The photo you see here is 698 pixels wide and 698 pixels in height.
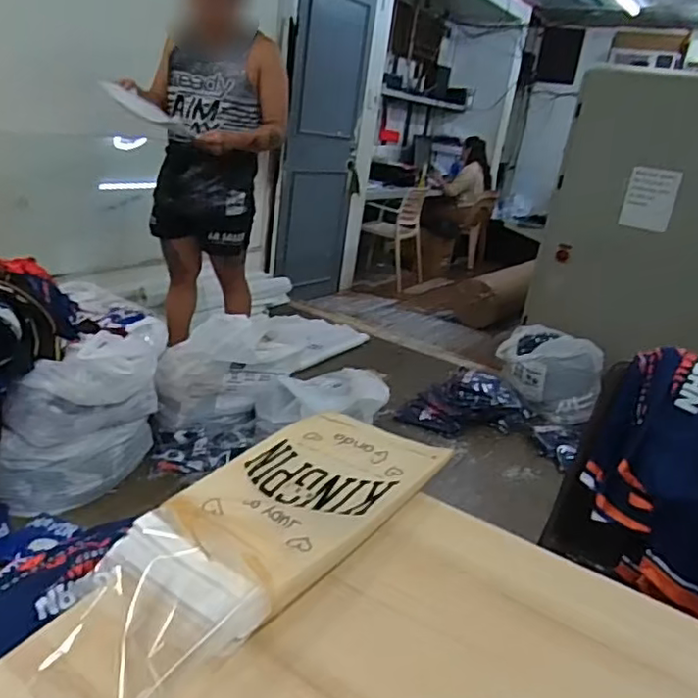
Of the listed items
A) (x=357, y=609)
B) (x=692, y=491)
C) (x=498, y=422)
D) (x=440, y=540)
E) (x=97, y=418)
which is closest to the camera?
(x=357, y=609)

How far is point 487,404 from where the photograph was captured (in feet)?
8.427

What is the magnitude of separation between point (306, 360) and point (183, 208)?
100.4cm

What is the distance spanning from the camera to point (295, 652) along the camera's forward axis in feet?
1.992

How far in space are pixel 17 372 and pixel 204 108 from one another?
3.506 feet

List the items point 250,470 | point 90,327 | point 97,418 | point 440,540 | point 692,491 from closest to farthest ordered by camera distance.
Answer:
1. point 440,540
2. point 250,470
3. point 692,491
4. point 97,418
5. point 90,327

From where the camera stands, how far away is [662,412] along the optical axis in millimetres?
1105

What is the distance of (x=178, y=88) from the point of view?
2162mm

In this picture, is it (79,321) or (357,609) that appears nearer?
(357,609)

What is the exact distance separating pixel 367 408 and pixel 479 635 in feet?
5.093

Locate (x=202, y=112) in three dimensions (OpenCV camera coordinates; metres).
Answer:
(-0.501, -0.809, 2.105)

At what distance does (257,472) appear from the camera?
806 millimetres

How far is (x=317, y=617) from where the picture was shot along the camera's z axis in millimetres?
645

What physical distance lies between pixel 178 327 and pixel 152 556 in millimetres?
1862

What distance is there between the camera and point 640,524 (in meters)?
1.111

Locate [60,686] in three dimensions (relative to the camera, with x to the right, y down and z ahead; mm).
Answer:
(-256, 299, 546)

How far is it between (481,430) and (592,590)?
1.883 m

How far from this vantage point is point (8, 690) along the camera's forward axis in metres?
0.539

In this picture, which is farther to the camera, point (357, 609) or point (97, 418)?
point (97, 418)

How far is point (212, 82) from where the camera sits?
2127 mm

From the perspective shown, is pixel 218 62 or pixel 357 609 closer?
pixel 357 609

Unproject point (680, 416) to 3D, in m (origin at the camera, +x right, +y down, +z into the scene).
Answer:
(0.588, 0.119, 1.093)

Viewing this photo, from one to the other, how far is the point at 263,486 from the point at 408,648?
263 millimetres
